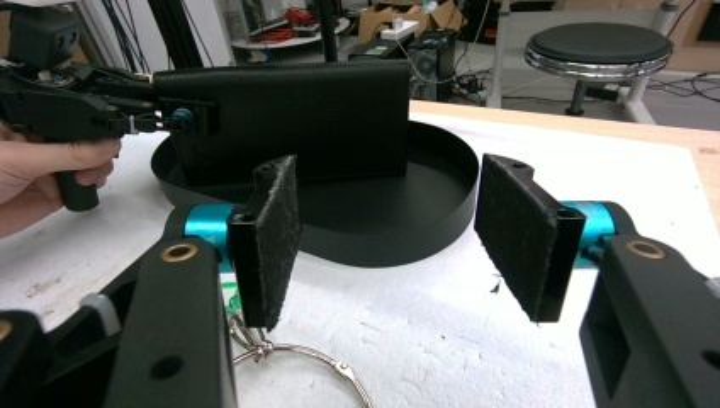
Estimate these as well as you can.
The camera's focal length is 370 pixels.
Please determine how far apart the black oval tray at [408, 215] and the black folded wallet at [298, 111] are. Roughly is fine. 116 mm
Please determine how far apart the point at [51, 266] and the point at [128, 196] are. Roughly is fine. 86 mm
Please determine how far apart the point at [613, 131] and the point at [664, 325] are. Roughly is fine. 372 mm
